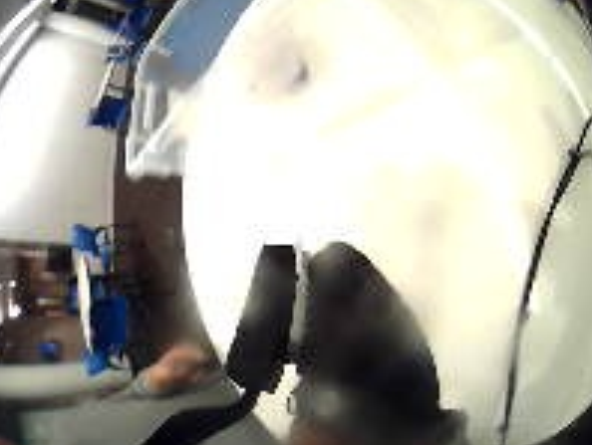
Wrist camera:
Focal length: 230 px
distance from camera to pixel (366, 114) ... 26.5 centimetres
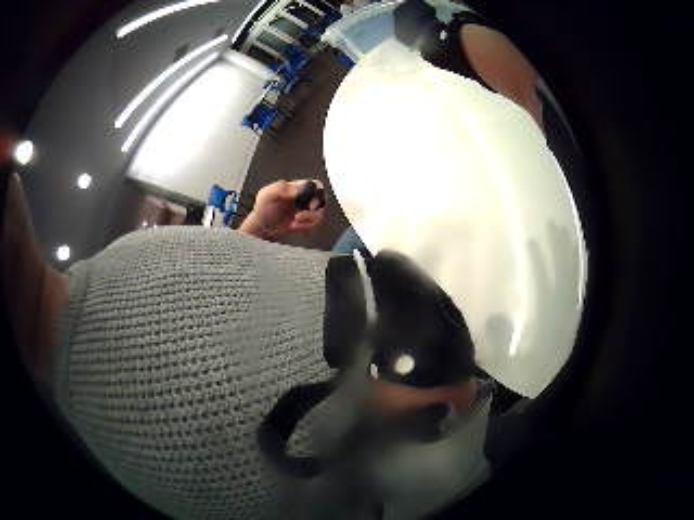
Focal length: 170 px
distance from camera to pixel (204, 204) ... 408.1 centimetres
